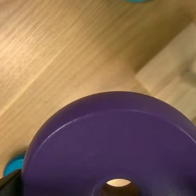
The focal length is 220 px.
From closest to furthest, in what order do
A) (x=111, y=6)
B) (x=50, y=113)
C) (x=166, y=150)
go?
(x=166, y=150) < (x=111, y=6) < (x=50, y=113)

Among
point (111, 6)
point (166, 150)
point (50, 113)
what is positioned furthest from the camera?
point (50, 113)

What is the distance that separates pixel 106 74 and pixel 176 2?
11.3cm

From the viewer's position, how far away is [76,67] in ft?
0.854

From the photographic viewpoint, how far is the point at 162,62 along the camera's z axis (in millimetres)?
232

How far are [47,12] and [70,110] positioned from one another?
8.01 inches

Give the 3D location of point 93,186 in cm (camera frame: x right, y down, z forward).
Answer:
(-0.2, 3.2, 7.7)

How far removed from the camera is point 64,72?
263 millimetres

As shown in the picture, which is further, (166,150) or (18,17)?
(18,17)

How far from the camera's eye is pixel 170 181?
7.5cm

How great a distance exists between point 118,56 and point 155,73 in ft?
0.160

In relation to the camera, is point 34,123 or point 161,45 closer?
point 161,45

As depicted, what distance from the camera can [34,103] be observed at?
27.4 cm

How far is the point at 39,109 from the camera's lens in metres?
0.275

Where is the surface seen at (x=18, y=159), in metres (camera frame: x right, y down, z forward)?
(-0.099, 0.077, 0.277)

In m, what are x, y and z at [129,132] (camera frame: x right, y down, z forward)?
(0.011, 0.011, 0.072)

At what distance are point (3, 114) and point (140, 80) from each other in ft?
0.577

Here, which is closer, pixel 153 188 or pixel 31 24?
pixel 153 188

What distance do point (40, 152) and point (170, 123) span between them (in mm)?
46

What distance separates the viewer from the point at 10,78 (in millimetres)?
269

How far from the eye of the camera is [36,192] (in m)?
0.079

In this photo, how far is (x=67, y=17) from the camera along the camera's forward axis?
249 millimetres

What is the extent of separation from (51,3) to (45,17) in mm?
17
